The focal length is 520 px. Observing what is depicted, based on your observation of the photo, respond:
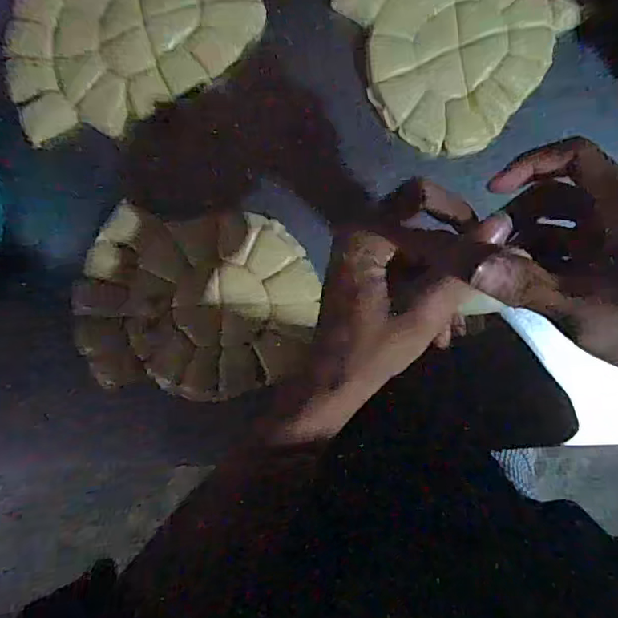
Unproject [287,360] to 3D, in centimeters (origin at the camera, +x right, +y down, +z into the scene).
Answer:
(-1.9, 4.6, 48.2)

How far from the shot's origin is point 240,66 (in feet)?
1.53

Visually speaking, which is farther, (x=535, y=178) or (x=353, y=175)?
(x=353, y=175)

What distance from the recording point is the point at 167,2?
44.7 cm

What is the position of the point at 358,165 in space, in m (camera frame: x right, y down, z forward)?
(0.046, -0.132, 0.472)

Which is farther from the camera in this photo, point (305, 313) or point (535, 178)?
point (305, 313)

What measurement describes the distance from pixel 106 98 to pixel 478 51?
332mm

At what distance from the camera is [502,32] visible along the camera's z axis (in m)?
0.45

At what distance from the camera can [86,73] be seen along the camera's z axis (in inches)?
18.06

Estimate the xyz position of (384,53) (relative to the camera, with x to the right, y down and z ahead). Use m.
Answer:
(0.068, -0.230, 0.458)

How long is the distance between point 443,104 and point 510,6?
105mm

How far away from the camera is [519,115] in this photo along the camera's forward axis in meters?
0.47

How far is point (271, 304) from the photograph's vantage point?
478mm

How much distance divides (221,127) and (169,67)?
65 millimetres

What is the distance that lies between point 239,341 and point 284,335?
0.04 metres

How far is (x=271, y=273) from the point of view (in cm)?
47.6

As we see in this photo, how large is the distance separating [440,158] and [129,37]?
0.29 m

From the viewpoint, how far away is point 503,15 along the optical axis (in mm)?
448

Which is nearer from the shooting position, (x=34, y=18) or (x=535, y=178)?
(x=535, y=178)

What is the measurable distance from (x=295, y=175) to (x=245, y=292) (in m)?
0.12

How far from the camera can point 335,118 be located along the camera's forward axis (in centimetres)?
47.1
